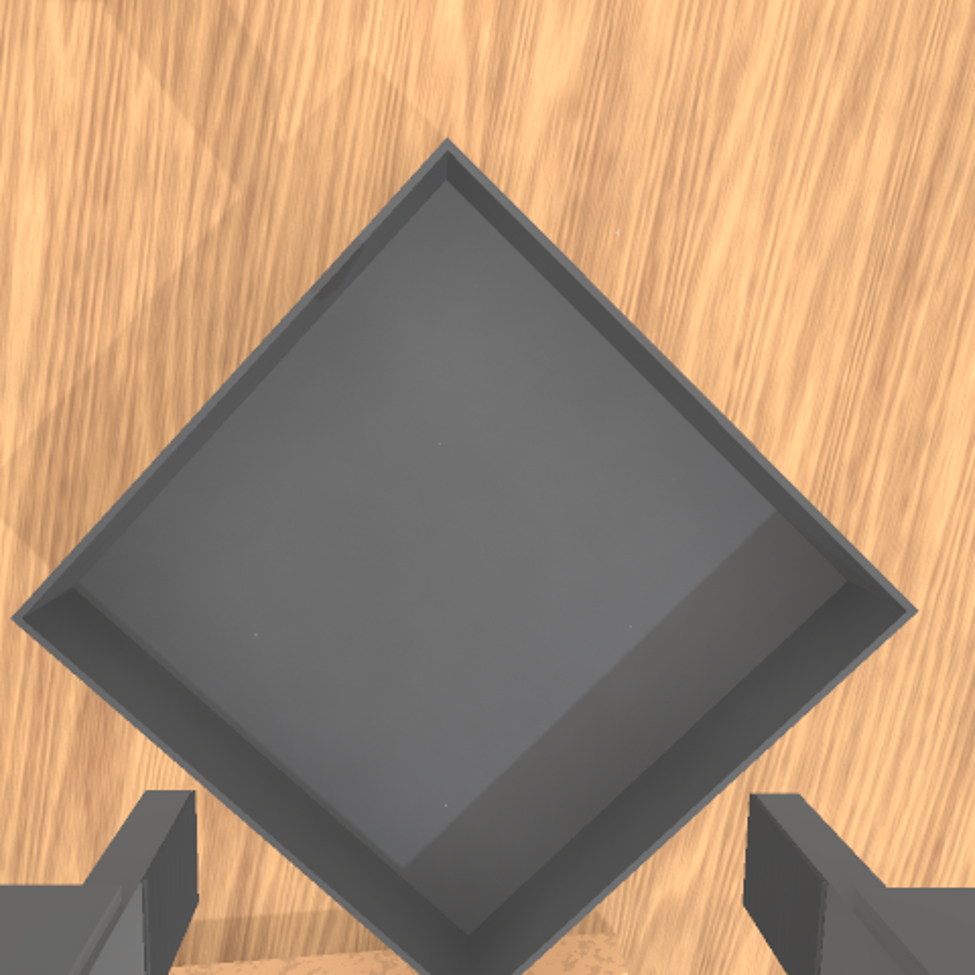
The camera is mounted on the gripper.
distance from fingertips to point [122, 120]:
23.9 centimeters
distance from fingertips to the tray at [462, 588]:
14.3 centimeters
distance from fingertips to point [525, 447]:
15.4 centimeters
